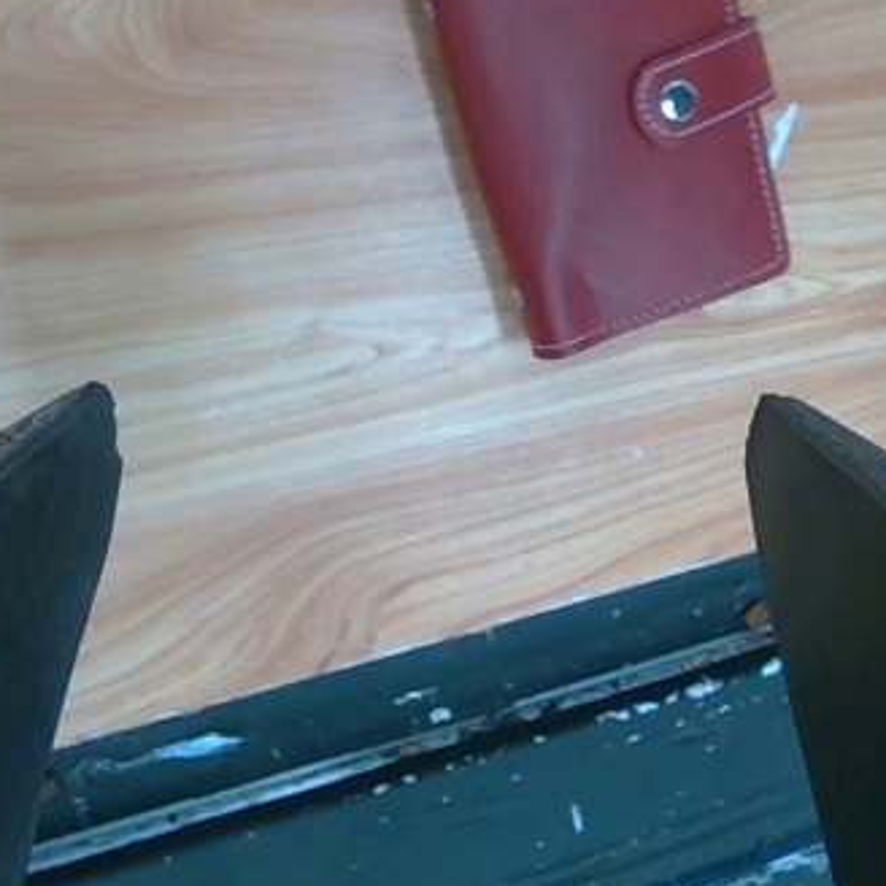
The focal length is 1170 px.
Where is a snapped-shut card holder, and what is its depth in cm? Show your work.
Position in the image: (601, 44)
Endpoints: (470, 155), (765, 60)
Apparent size = √((765 - 470)² + (155 - 60)²) = 310 px
Physical size ≈ 7.7 cm
Distance = focal length · physical size / apparent size = 1170 · 7.7 / 310 = 29.1 cm
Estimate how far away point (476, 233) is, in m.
0.293
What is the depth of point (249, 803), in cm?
30.0
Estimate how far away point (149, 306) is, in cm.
27.1
